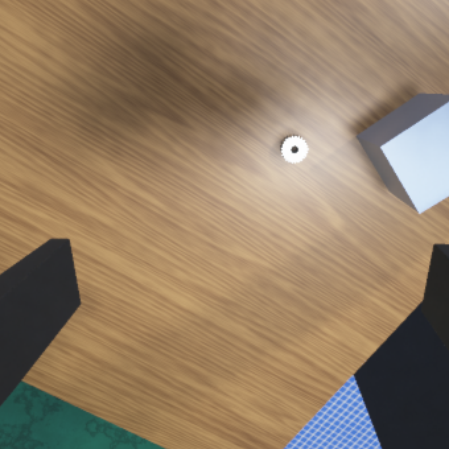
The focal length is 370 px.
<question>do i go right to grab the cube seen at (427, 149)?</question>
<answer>yes</answer>
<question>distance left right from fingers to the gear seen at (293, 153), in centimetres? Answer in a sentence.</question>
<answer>Compared with the fingertips, the gear seen at (293, 153) sits off to the side by 3.1 cm to the right.</answer>
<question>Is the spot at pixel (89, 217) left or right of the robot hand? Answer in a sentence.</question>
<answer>To line up with the spot at pixel (89, 217), the gripper must shift left.</answer>
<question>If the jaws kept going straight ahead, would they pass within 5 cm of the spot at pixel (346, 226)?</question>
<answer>no</answer>
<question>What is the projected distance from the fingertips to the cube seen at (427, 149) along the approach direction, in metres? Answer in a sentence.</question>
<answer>In the gripper's forward direction, the gap from the tips to the cube seen at (427, 149) measures 0.171 m.</answer>
